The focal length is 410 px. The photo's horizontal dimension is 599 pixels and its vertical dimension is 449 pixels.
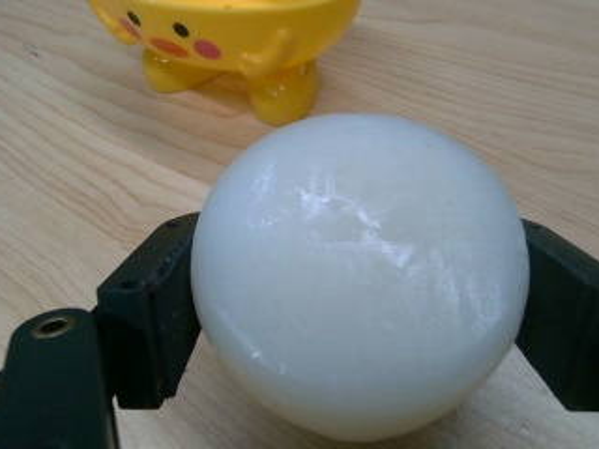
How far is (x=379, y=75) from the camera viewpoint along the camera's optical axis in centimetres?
19.0

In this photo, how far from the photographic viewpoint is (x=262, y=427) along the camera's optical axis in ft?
0.387

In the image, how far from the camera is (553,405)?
11.2 cm

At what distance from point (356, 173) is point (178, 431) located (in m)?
0.095

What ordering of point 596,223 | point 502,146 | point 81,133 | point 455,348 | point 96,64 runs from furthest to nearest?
point 96,64, point 81,133, point 502,146, point 596,223, point 455,348

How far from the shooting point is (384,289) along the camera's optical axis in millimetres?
67

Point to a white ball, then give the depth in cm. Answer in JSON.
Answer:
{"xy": [358, 272], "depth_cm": 6.8}

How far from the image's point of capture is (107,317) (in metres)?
0.068

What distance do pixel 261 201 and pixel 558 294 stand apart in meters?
0.057

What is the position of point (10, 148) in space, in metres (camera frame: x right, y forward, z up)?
(-0.133, 0.190, 0.035)

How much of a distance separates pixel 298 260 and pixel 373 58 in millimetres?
158

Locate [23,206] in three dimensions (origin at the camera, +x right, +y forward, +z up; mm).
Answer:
(-114, 171, 7)

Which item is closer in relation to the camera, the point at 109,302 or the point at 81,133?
the point at 109,302

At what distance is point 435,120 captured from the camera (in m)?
0.172

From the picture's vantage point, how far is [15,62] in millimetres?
226

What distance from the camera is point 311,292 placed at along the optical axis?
2.66 inches

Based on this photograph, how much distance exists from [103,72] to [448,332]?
0.712 ft

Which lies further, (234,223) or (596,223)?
(596,223)
